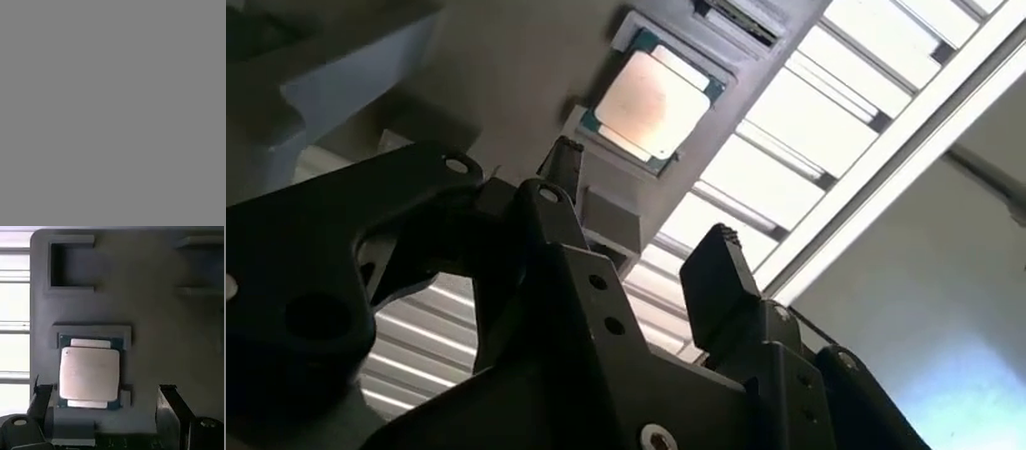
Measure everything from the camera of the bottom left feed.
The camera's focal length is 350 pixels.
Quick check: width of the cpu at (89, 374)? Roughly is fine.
4 centimeters
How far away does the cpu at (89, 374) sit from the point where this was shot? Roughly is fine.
25 centimeters
